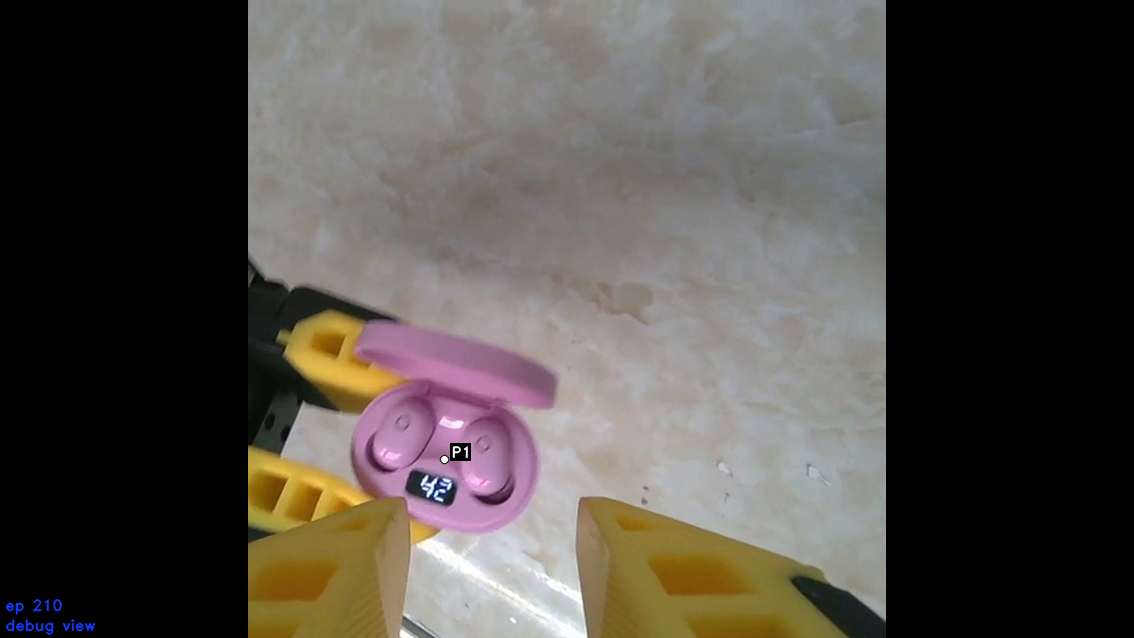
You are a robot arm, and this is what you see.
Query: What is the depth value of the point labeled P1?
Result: 6.2 in
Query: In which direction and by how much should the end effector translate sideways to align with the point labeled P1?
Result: 0.6 in left
